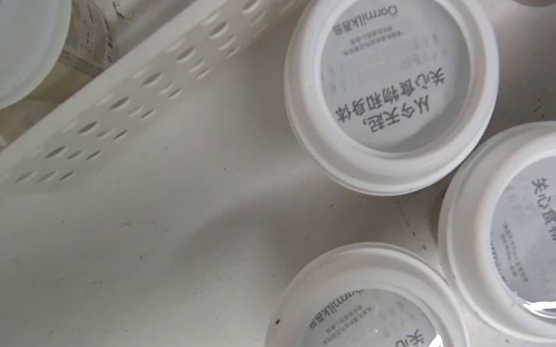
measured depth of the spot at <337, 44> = 156 mm
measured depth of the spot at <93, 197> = 232 mm
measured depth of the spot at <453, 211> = 150 mm
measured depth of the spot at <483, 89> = 143 mm
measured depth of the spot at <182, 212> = 228 mm
